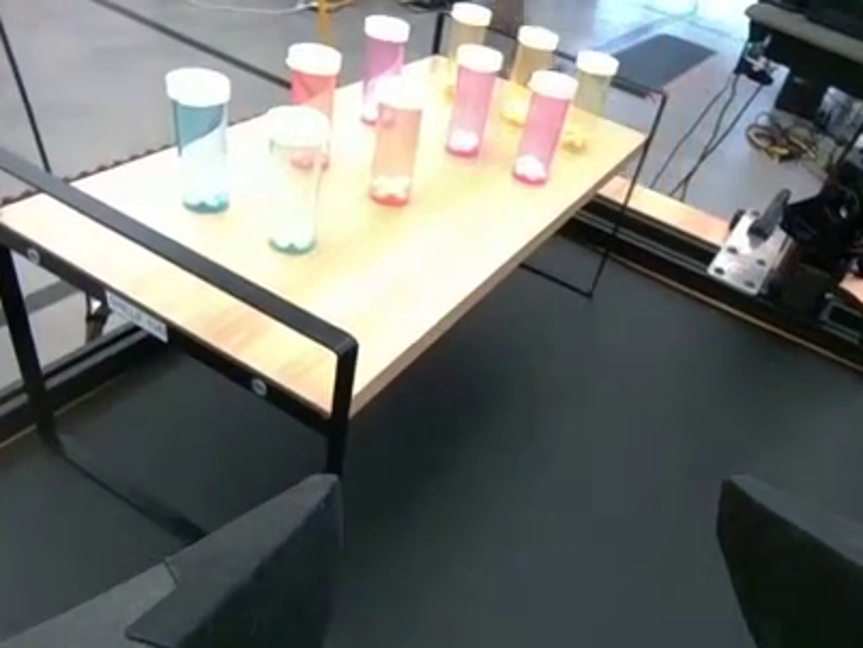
**Look at the pink bottle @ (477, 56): is the round white cap @ (314, 56) to its left or its right in the photo?
1: left
2: right**
1

**Which vertical direction in the image should the gripper move in to avoid contact with the round white cap @ (314, 56)?
1: up
2: down**
2

